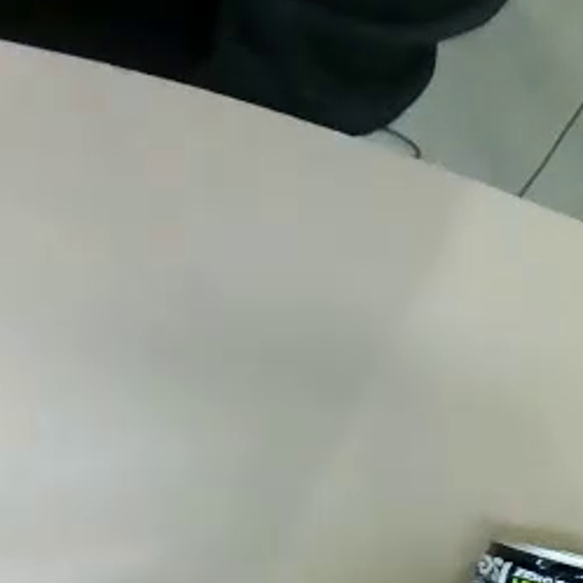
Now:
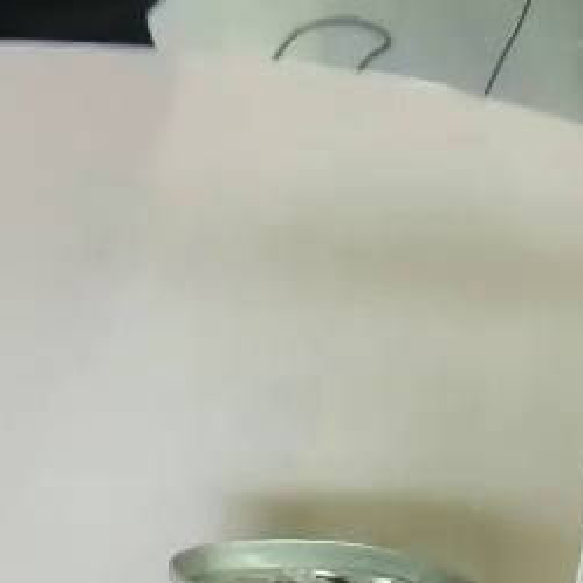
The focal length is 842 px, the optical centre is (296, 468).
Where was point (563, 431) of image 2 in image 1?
out of view
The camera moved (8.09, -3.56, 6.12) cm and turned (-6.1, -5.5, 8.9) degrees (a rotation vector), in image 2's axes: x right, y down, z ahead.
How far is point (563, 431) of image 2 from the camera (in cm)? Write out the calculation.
In image 1: out of view, so can't triangulate
Depth by eye ≈ 18.4 cm
